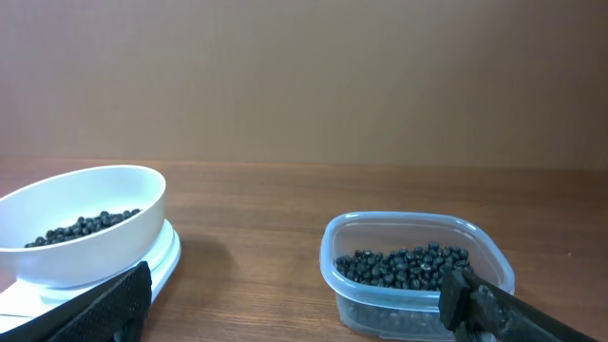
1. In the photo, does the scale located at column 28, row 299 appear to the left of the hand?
Yes.
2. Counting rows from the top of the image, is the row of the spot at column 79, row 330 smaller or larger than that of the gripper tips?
Larger.
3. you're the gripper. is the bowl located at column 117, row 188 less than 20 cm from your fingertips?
No.
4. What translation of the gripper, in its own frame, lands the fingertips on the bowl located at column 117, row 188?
Left: 23.6 cm, down: 11.2 cm and forward: 27.2 cm.
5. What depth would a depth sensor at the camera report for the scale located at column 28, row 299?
29.7 cm.
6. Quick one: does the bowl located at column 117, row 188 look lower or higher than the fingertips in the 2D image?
Higher.
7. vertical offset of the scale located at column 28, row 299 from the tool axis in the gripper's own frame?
Down: 16.6 cm.
